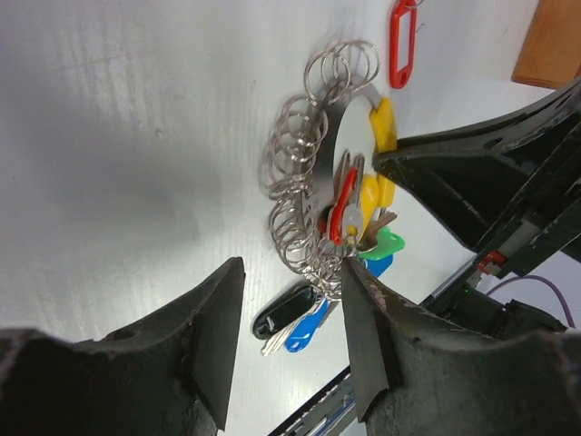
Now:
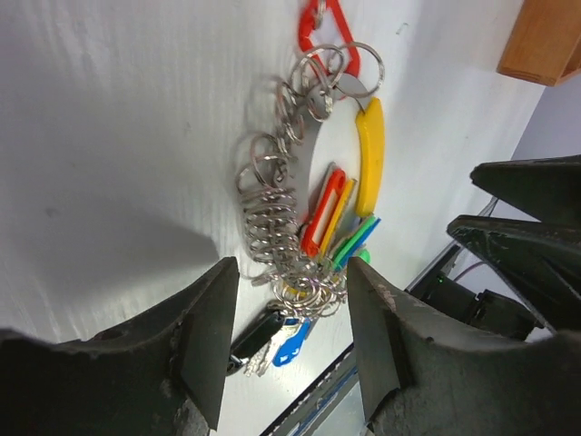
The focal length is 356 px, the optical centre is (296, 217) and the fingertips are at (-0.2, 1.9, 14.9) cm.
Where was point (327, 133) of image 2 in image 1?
[345, 127]
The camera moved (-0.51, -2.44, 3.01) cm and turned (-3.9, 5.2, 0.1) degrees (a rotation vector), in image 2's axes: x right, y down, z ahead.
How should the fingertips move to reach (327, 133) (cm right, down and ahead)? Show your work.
Same point in image 1: (345, 127)
Lens distortion: small
Corrected for the turn = (345, 127) rotated by (3.9, -5.2, -0.1) degrees = (313, 102)
Disparity in y = 102 - 133 = -31 px
Pixels from centre = 102 - 217 = -115 px
Depth = (focal length × move down - pixels from centre × move ahead) / disparity = (356 × (-2.44) - (-115) × 3.01) / (-31) = (-868.64 - (-346.15)) / (-31) = -522.49 / (-31) = 16.9 cm
Right of the camera = (x - centre x) × depth / focal length = (327 - 296) × 16.9 / 356 = 1.5 cm
Down from the camera = (y - centre y) × depth / focal length = (133 - 217) × 16.9 / 356 = -4.0 cm
Offset = (right, down, depth) - fingertips = (1.5, -4.0, 16.9) - (-0.2, 1.9, 14.9) = (1.7, -5.9, 2.0) cm
Would closing now pinch that exact spot? no
